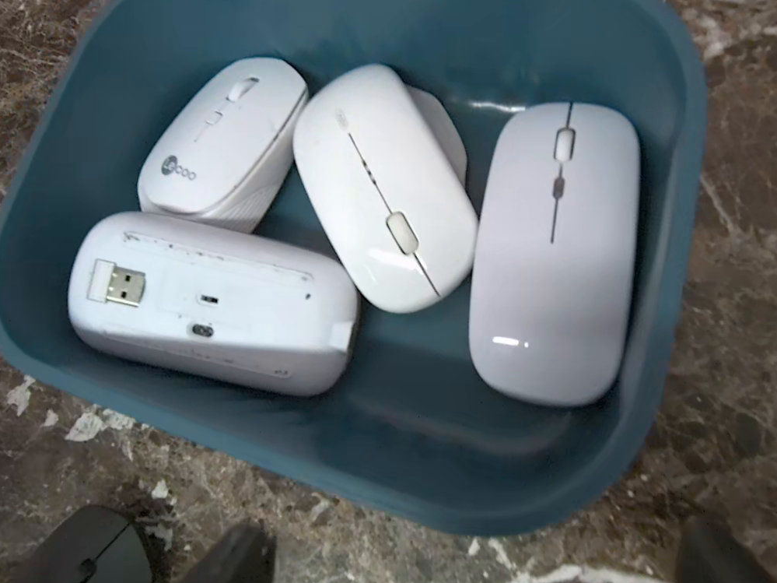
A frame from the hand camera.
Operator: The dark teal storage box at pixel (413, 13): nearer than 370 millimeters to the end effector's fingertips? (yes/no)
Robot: yes
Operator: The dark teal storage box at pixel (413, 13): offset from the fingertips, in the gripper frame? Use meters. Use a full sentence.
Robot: The fingertips will meet the dark teal storage box at pixel (413, 13) after a gripper-frame move of 0.023 meters to the left, 0.076 meters up and 0.161 meters forward.
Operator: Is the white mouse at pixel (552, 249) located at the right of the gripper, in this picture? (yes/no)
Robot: yes
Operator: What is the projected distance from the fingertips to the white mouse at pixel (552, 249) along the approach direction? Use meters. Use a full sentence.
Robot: Counting only the direction the gripper points, the white mouse at pixel (552, 249) is ahead of the jaw tips by 0.105 meters.
